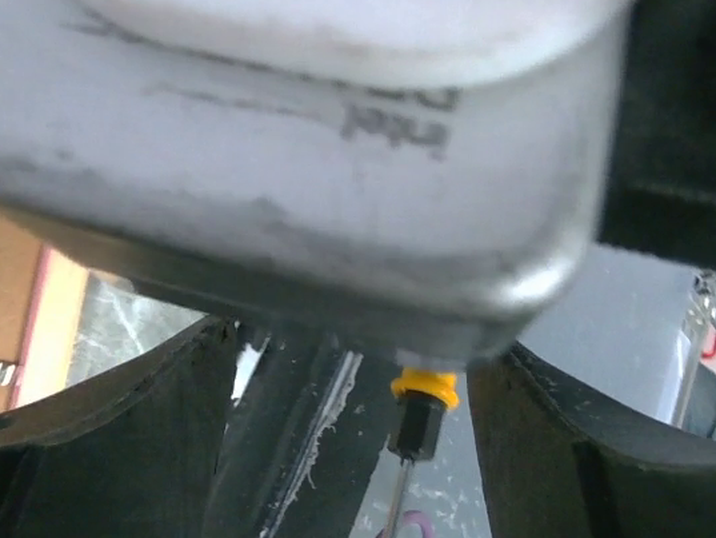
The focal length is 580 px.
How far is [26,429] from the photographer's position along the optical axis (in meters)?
0.074

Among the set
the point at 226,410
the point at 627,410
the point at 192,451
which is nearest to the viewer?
the point at 627,410

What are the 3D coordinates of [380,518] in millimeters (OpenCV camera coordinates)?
(15, 159, 369)

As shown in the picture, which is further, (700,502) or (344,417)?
(344,417)

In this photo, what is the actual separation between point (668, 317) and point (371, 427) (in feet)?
1.413

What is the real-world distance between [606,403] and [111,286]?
224 mm

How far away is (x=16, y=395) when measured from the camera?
0.224 metres

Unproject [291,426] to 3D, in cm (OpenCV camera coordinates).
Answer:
(-3.7, 8.7, 32.2)

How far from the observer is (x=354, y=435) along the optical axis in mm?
346

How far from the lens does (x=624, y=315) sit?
555mm

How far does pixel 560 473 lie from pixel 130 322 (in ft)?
0.751

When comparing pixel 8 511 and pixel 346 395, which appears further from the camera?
pixel 346 395

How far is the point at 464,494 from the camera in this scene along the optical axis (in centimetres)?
42.2

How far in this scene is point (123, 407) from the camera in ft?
0.278

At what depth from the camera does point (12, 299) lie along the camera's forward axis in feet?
0.736

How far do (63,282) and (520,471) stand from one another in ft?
0.642

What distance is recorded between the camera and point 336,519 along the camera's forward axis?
1.124 feet

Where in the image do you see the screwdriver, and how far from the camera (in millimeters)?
(419, 417), 157 millimeters
